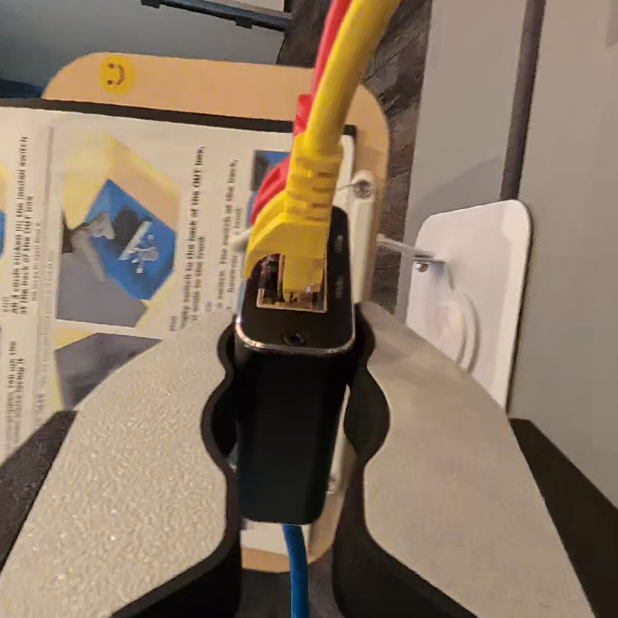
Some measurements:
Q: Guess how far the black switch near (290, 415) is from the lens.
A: 11.0cm
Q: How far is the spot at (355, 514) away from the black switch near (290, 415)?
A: 3.8cm
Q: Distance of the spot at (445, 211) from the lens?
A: 53.8cm
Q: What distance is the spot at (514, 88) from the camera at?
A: 46.4cm
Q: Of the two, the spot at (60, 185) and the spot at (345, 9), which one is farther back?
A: the spot at (60, 185)
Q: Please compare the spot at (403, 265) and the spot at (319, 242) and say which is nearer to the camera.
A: the spot at (319, 242)
